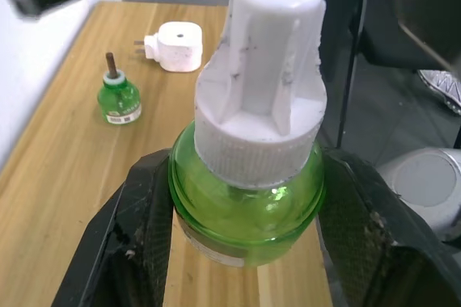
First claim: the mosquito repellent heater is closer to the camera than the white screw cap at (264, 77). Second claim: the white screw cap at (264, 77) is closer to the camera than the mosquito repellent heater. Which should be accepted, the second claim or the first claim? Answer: The second claim
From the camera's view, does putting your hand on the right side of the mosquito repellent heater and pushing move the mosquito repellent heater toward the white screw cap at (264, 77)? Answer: No
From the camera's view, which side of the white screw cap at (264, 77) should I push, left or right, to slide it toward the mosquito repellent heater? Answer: Right
